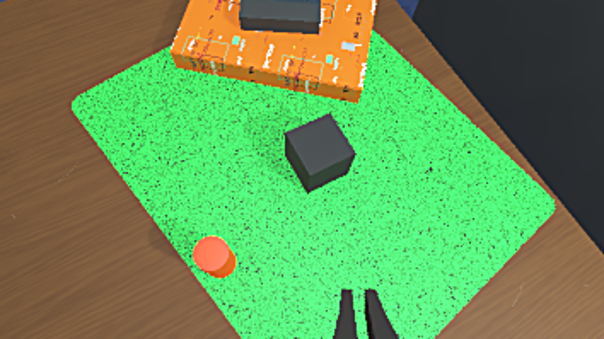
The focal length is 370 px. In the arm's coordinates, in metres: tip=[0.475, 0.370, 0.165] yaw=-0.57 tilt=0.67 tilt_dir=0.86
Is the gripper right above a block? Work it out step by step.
Block: at (280, 14)
Going straight down, the gripper lands at: (313, 314)
Error right in the picture ≈ -0.039 m
Error up in the picture ≈ 0.289 m
Picture right, in the arm's axes = (cos(yaw), sin(yaw)) = (cos(-0.57), sin(-0.57)) = (0.842, -0.540)
Picture up, in the arm's axes = (-sin(yaw), cos(yaw)) = (0.540, 0.842)
Move = error right × picture right + error up × picture up = -0.039 × (0.842, -0.540) + 0.289 × (0.540, 0.842) = (0.123, 0.264) m
Goal = tip + move = (0.475, 0.370) + (0.123, 0.264) = (0.598, 0.634) m
Length of the move = √(0.123² + 0.264²) = 0.291 m
Lined up (within 0.02 m)? 0.291 ≥ 0.02, so no
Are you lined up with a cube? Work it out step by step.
Cube: at (318, 152)
Going straight down, the gripper lands at: (313, 314)
Error right in the picture ≈ 0.000 m
Error up in the picture ≈ 0.134 m
Picture right, in the arm's axes = (cos(yaw), sin(yaw)) = (cos(-0.57), sin(-0.57)) = (0.842, -0.540)
Picture up, in the arm's axes = (-sin(yaw), cos(yaw)) = (0.540, 0.842)
Move = error right × picture right + error up × picture up = 0.000 × (0.842, -0.540) + 0.134 × (0.540, 0.842) = (0.072, 0.113) m
Goal = tip + move = (0.475, 0.370) + (0.072, 0.113) = (0.547, 0.483) m
Length of the move = √(0.072² + 0.113²) = 0.134 m
Lined up (within 0.02 m)? 0.134 ≥ 0.02, so no
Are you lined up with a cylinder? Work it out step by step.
Cylinder: at (214, 256)
Going straight down, the gripper lands at: (313, 314)
Error right in the picture ≈ -0.081 m
Error up in the picture ≈ 0.041 m
Picture right, in the arm's axes = (cos(yaw), sin(yaw)) = (cos(-0.57), sin(-0.57)) = (0.842, -0.540)
Picture up, in the arm's axes = (-sin(yaw), cos(yaw)) = (0.540, 0.842)
Move = error right × picture right + error up × picture up = -0.081 × (0.842, -0.540) + 0.041 × (0.540, 0.842) = (-0.046, 0.078) m
Goal = tip + move = (0.475, 0.370) + (-0.046, 0.078) = (0.429, 0.448) m
Length of the move = √((-0.046)² + 0.078²) = 0.091 m
Lined up (within 0.02 m)? 0.091 ≥ 0.02, so no
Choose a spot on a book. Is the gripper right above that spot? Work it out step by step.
Book: at (277, 53)
Going straight down, the gripper lands at: (313, 314)
Error right in the picture ≈ -0.042 m
Error up in the picture ≈ 0.257 m
Picture right, in the arm's axes = (cos(yaw), sin(yaw)) = (cos(-0.57), sin(-0.57)) = (0.842, -0.540)
Picture up, in the arm's axes = (-sin(yaw), cos(yaw)) = (0.540, 0.842)
Move = error right × picture right + error up × picture up = -0.042 × (0.842, -0.540) + 0.257 × (0.540, 0.842) = (0.103, 0.239) m
Goal = tip + move = (0.475, 0.370) + (0.103, 0.239) = (0.578, 0.609) m
Length of the move = √(0.103² + 0.239²) = 0.260 m
Lined up (within 0.02 m)? 0.260 ≥ 0.02, so no
